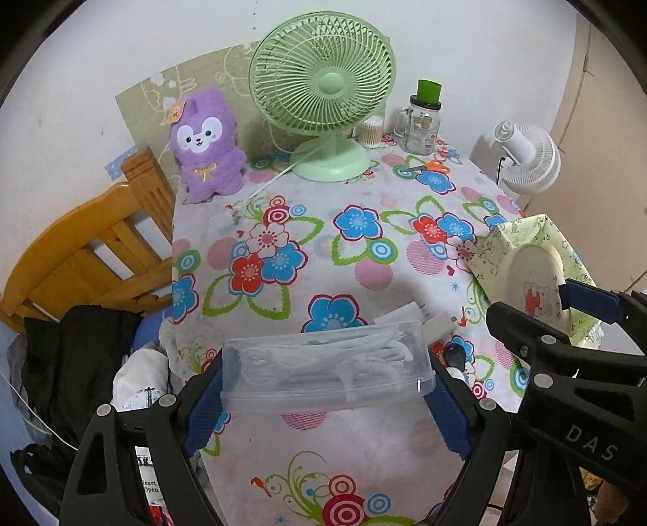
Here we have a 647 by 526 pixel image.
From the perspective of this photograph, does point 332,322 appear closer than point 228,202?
Yes

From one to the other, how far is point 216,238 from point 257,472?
363 millimetres

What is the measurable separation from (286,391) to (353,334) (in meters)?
0.037

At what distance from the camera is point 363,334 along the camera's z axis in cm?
10.4

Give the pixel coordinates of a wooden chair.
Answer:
(89, 251)

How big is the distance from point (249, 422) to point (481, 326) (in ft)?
1.076

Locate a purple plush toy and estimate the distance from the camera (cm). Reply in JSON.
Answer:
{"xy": [206, 146], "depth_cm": 36.6}

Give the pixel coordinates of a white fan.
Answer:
[530, 158]

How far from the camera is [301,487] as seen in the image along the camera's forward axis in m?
0.208

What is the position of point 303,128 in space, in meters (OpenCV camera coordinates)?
(-0.035, -0.242, 0.334)

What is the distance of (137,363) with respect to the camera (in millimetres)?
427

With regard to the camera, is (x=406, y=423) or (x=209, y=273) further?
(x=209, y=273)

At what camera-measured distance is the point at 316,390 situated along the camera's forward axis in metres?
0.092

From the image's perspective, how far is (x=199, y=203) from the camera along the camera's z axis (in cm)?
45.4

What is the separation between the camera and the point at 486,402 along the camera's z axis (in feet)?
0.221

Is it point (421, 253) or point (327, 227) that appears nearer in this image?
point (421, 253)

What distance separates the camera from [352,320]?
0.314 meters

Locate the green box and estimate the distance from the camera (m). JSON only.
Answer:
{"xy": [522, 235], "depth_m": 0.289}

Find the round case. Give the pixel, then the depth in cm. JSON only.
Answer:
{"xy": [534, 283], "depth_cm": 11.0}

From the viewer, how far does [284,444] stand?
23.6 cm

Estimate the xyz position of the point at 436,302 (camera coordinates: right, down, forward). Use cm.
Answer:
(15.3, 2.7, 32.1)

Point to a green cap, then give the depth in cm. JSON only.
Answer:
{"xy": [429, 91], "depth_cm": 37.8}

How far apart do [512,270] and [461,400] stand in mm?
85
